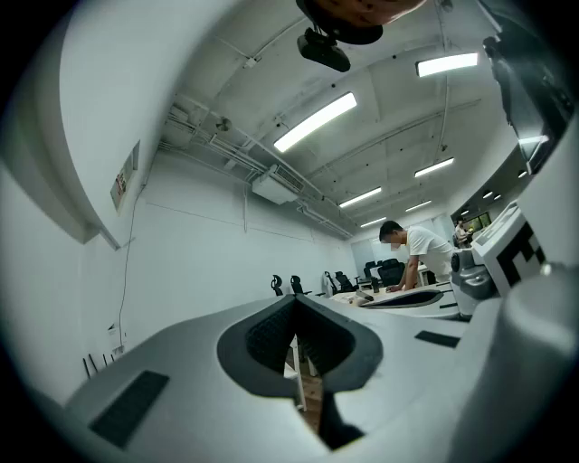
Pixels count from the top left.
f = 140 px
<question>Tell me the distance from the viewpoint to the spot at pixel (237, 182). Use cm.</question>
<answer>Around 248.4 centimetres.</answer>
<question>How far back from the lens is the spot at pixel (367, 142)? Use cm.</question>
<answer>Somewhere near 223.9 centimetres.</answer>
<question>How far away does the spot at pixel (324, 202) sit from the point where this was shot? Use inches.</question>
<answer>Around 182.1 inches.</answer>
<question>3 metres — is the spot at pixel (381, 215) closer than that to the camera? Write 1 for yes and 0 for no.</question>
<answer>0</answer>
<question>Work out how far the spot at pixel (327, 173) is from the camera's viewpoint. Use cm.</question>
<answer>Roughly 337.7 centimetres from the viewpoint.</answer>
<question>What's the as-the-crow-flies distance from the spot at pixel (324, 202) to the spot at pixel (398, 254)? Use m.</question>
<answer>Around 4.178 metres, point to point.</answer>
